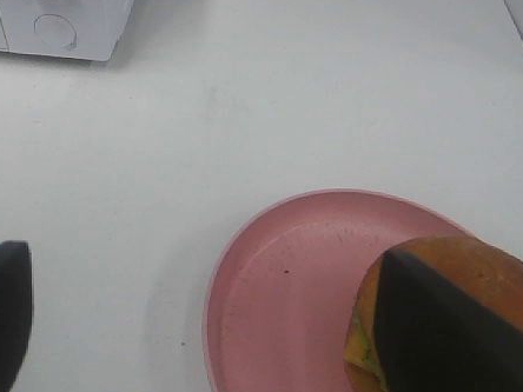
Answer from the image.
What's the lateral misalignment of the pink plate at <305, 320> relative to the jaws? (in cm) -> 6.4 cm to the right
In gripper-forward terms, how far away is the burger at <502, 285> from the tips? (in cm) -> Approx. 13.9 cm
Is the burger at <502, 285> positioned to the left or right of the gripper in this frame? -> Right
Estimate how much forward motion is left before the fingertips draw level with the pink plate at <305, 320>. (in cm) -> Approx. 20.4 cm
